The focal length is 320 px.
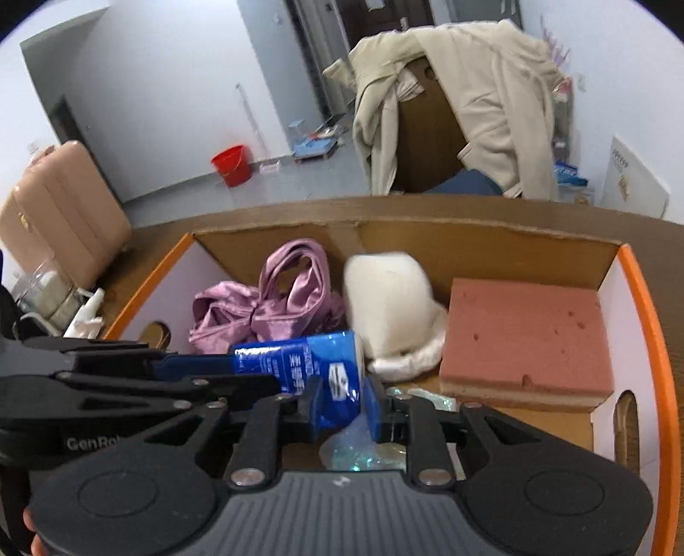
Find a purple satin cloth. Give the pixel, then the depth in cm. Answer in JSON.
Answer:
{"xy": [273, 308], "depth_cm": 20.3}

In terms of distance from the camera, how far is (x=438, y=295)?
0.206 meters

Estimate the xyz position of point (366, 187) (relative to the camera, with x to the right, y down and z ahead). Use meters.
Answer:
(0.142, -0.774, 1.921)

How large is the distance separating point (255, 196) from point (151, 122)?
161.9cm

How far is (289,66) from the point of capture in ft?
7.234

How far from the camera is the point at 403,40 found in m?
0.555

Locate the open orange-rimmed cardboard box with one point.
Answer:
(650, 342)

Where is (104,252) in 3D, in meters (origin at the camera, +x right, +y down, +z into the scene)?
(-0.386, -0.091, 0.401)

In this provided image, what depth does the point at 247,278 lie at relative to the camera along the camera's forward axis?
270 millimetres

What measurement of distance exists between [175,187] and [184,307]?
3.547 m

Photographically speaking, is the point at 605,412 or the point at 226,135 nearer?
the point at 605,412

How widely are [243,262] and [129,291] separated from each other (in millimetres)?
239

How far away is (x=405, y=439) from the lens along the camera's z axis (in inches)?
3.73

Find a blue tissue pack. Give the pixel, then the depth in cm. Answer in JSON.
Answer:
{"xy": [308, 359], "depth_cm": 17.5}

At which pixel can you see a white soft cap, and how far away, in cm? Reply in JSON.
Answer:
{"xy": [389, 308], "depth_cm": 16.6}

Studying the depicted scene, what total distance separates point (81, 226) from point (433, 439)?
20.88 inches

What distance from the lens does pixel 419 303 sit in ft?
0.540

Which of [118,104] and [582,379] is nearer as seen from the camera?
[582,379]

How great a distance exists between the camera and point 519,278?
0.562 ft

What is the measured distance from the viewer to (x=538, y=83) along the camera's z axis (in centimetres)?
47.5

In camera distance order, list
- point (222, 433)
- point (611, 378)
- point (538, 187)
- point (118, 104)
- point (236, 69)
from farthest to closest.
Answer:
point (118, 104) > point (236, 69) > point (538, 187) > point (611, 378) > point (222, 433)

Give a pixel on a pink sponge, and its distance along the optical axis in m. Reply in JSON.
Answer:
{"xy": [521, 337], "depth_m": 0.152}
